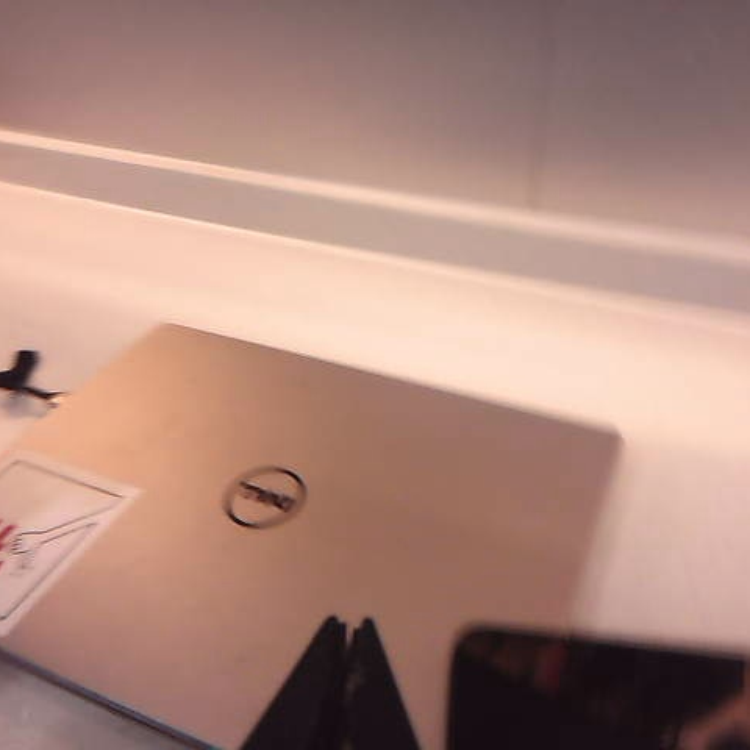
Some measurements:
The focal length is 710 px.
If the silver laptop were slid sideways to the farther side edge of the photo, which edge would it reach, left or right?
right
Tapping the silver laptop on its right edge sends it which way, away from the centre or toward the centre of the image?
away from the centre
